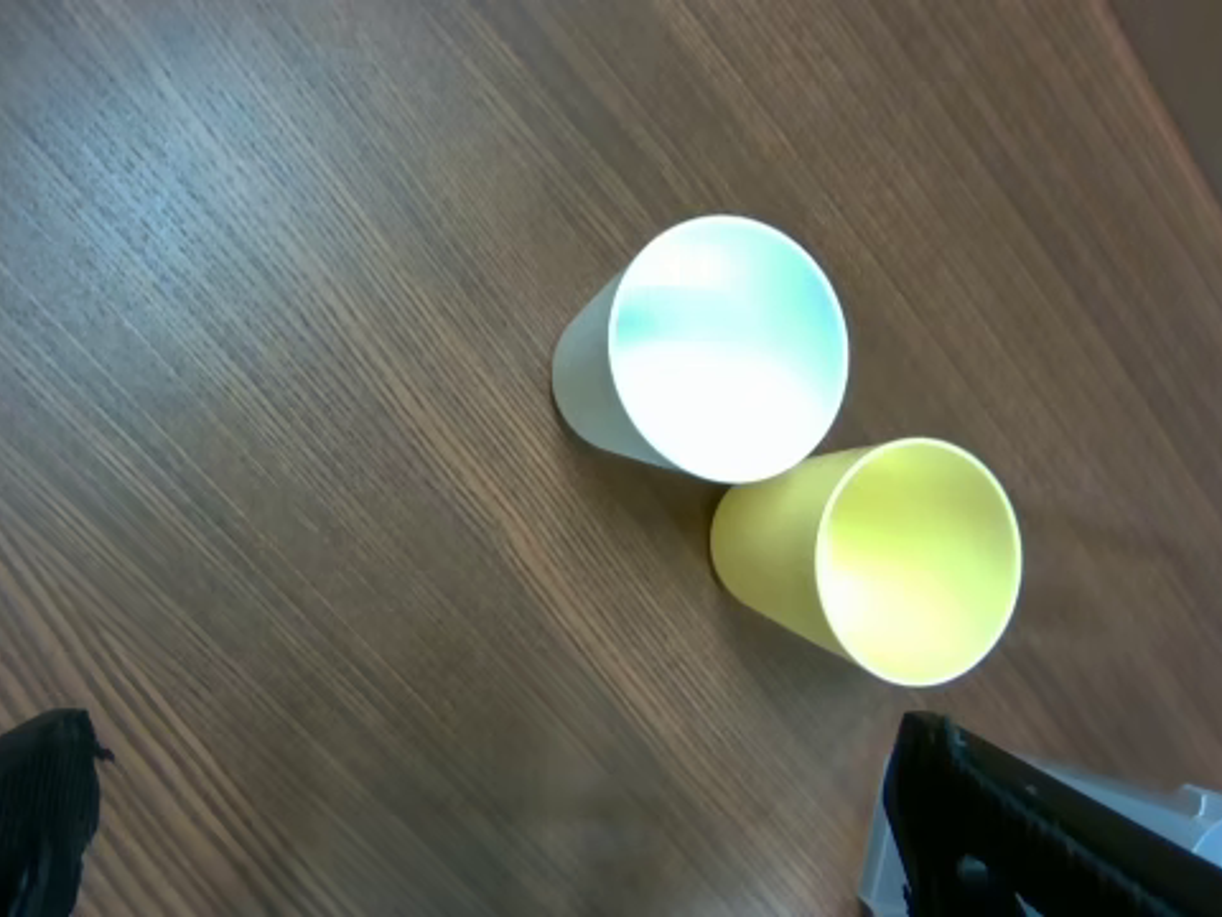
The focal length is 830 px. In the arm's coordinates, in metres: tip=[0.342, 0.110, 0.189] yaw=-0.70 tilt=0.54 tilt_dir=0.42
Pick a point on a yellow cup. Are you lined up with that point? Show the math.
Yellow cup: at (866, 546)
Where the gripper would land: (349, 569)
Offset right in the picture ≈ 0.190 m
Offset up in the picture ≈ 0.009 m
Picture right, in the arm's axes = (cos(yaw), sin(yaw)) = (cos(-0.70), sin(-0.70)) = (0.765, -0.644)
Picture up, in the arm's axes = (-sin(yaw), cos(yaw)) = (0.644, 0.765)
Move = offset right × picture right + offset up × picture up = 0.190 × (0.765, -0.644) + 0.009 × (0.644, 0.765) = (0.151, -0.115) m
Goal = tip + move = (0.342, 0.110) + (0.151, -0.115) = (0.493, -0.005) m
Length of the move = √(0.151² + (-0.115)²) = 0.190 m
Lined up (within 0.02 m)? 0.190 ≥ 0.02, so no
